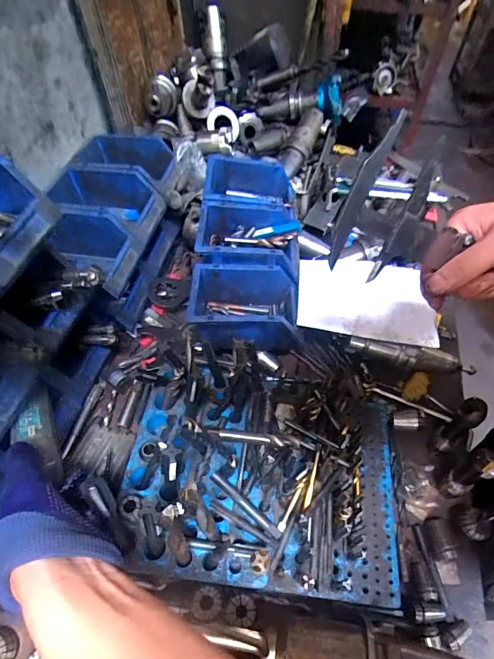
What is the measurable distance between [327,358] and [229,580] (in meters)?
0.313

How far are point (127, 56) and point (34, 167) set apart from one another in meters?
0.280

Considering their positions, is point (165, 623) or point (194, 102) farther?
point (194, 102)

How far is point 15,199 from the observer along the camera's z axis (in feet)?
1.221

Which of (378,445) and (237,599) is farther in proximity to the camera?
(378,445)

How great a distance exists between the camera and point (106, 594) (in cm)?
20.6

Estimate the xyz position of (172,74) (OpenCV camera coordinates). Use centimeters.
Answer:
(-14.7, -50.6, 80.9)

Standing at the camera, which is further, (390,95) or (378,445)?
(390,95)

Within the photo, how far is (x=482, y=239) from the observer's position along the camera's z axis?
0.290 meters

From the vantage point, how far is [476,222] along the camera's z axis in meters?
0.308

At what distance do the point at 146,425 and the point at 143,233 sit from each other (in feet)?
0.939

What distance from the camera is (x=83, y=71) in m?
0.602

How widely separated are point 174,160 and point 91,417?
1.429 feet

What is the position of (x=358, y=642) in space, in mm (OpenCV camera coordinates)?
(92, 260, 262)

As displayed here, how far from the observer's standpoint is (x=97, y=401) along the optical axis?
0.474 meters

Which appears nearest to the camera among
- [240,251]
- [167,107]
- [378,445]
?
[378,445]

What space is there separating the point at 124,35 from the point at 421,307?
669 millimetres

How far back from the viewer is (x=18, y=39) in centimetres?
51.3

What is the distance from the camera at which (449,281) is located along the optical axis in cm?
30.0

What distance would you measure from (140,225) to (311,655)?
1.774 ft

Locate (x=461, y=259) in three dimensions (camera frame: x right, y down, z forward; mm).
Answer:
(179, -56, 297)

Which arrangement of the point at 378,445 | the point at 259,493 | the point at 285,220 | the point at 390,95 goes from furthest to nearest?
the point at 390,95 → the point at 285,220 → the point at 378,445 → the point at 259,493

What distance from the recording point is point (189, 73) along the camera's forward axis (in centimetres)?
80.2
